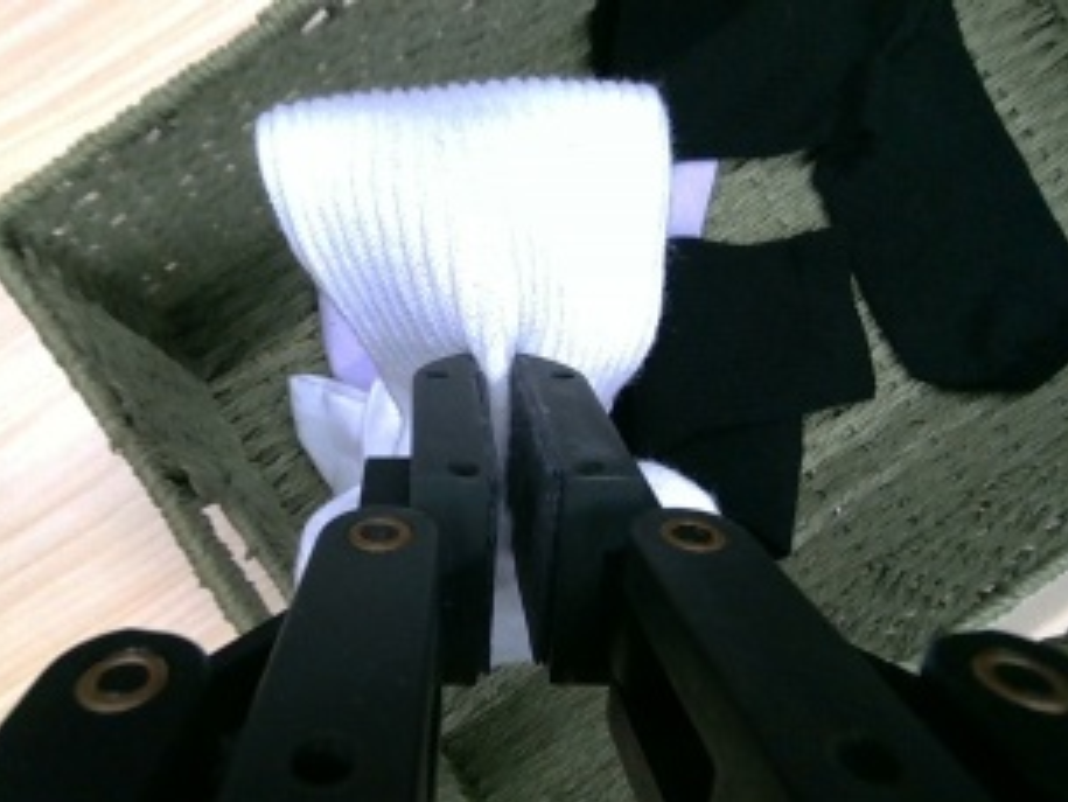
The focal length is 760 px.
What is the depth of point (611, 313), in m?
0.144
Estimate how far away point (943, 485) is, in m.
0.304
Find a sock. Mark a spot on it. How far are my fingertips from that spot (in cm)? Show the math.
Where the fingertips would meet: pixel (509, 434), depth: about 11.2 cm
Sock: pixel (975, 288), depth: about 29.8 cm
Forward = object depth - fingertip depth = 29.8 - 11.2 = 18.6 cm
Right of the fingertips: about 20.1 cm
Down from the fingertips: about -5.4 cm
Distance = sqrt(forward^2 + right^2 + down^2) = sqrt(18.6^2 + 20.1^2 + (-5.4)^2) = 27.9 cm
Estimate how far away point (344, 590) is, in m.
0.068
